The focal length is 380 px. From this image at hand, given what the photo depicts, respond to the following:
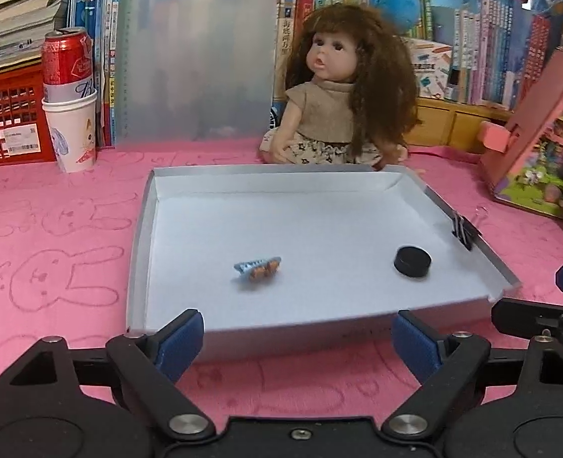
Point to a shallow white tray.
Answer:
[140, 230]

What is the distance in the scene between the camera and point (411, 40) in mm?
518

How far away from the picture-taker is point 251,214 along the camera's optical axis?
0.379 meters

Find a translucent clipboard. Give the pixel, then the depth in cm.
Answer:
[199, 43], 47.3 cm

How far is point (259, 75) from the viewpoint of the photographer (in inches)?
19.92

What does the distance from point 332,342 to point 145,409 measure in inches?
7.34

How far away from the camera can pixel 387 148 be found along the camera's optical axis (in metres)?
0.470

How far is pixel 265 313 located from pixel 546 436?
234mm

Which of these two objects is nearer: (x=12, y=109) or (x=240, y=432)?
(x=240, y=432)

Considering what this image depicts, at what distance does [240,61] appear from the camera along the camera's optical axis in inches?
19.45

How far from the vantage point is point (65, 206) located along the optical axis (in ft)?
1.209

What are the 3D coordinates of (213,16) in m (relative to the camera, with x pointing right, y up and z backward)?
(-0.099, 0.296, -0.459)

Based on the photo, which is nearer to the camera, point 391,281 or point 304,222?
point 391,281

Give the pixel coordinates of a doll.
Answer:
(343, 90)

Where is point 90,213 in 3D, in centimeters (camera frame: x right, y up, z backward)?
(-20.2, 1.5, -36.0)

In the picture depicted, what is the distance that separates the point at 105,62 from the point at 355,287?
1.439 feet

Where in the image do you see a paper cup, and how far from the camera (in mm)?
(68, 109), 387 mm

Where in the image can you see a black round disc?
[412,261]

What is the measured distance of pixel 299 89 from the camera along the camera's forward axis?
0.458m

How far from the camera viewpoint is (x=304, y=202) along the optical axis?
410 millimetres

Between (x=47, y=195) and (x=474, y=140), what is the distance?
0.679 metres

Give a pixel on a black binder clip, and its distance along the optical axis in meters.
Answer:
(464, 230), 0.337 meters
